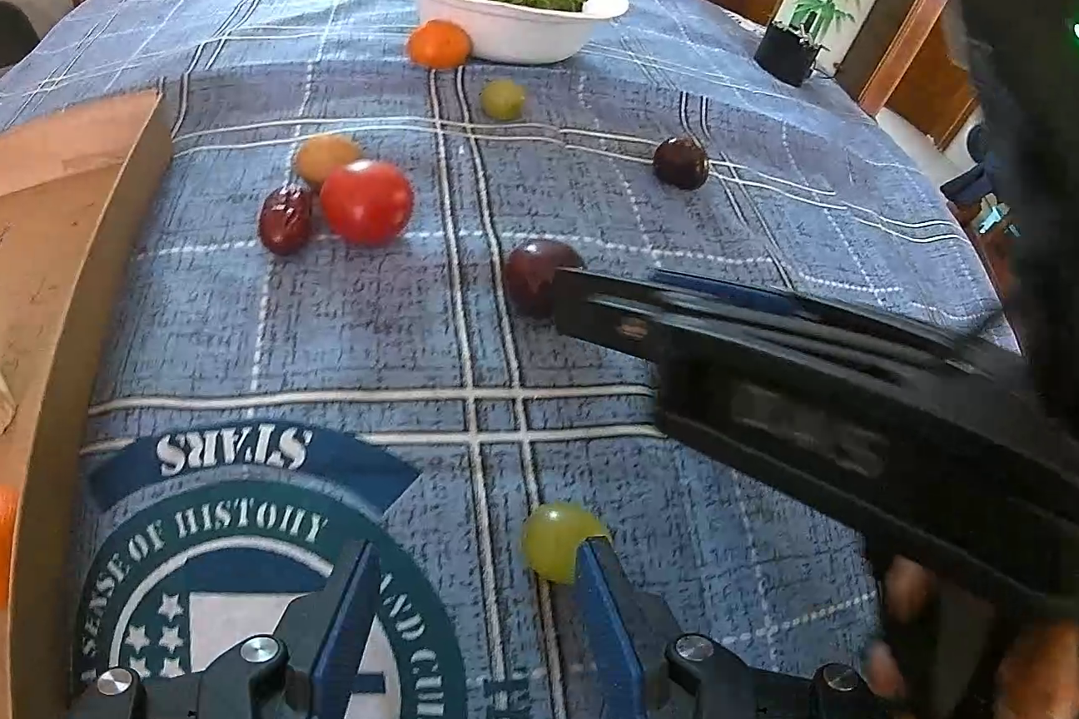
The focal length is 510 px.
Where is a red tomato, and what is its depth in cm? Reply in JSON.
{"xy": [365, 196], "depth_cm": 16.6}
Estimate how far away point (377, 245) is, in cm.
18.3
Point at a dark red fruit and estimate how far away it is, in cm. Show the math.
Pixel: (531, 268)
Edges: (515, 307), (558, 241)
Size in pixels = √((558 - 515)² + (307 - 241)²) = 79 px
Physical size ≈ 2.7 cm
Depth = focal length × physical size / size in pixels = 510 × 2.7 / 79 = 17.4 cm
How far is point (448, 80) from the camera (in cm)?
24.2
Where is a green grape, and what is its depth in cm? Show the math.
Pixel: (559, 527)
Edges: (533, 570), (584, 508)
Size in pixels = √((584 - 533)² + (570 - 508)²) = 80 px
Physical size ≈ 2.2 cm
Depth = focal length × physical size / size in pixels = 510 × 2.2 / 80 = 14.0 cm
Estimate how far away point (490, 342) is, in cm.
17.1
